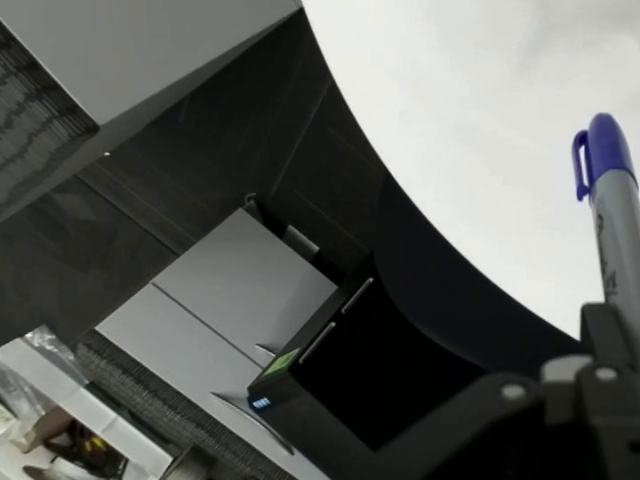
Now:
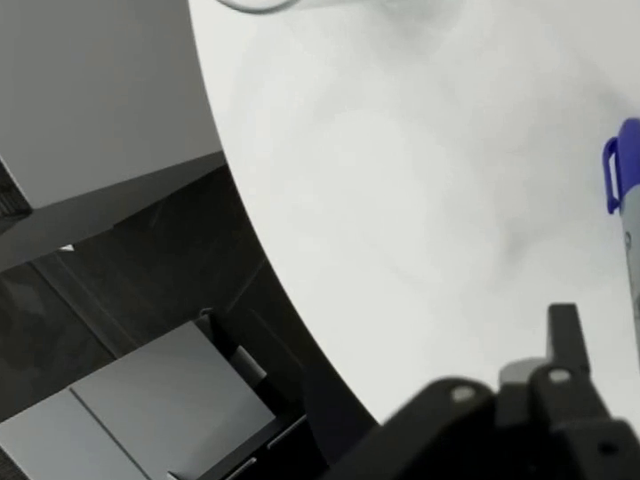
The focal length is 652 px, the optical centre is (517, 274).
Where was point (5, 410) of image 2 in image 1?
[91, 310]
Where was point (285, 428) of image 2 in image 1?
[353, 293]
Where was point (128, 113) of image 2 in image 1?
[155, 15]
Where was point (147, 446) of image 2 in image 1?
[232, 325]
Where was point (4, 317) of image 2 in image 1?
[58, 226]
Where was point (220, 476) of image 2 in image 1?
[306, 341]
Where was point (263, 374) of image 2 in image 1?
[316, 248]
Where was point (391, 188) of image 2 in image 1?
[489, 85]
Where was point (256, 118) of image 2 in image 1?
[359, 36]
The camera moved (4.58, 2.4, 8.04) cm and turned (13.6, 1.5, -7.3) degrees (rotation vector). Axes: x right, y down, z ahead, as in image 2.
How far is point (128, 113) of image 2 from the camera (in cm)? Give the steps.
In image 1: (155, 15)
Lens distortion: small
Without the rotation = (155, 15) rotated by (-13.6, -1.5, 7.3) degrees = (183, 138)
Shift in x = 183 - 128 = 55 px
Pixels from centre = 183 - 517 = -334 px
Depth = (focal length · move right - pixels from centre · move ahead) / shift = (652 · 4.58 - (-334) · 8.04) / 55 = (2986.16 - (-2685.36)) / 55 = 5671.52 / 55 = 103.1 cm
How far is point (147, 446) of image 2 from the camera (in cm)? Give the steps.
In image 1: (232, 325)
Lens distortion: small
Without the rotation = (232, 325) rotated by (-13.6, -1.5, 7.3) degrees = (184, 447)
Shift in x = 184 - 147 = 37 px
Pixels from centre = 184 - 517 = -333 px
Depth = (focal length · move right - pixels from centre · move ahead) / shift = (652 · 4.58 - (-333) · 8.04) / 37 = (2986.16 - (-2677.32)) / 37 = 5663.48 / 37 = 153.1 cm
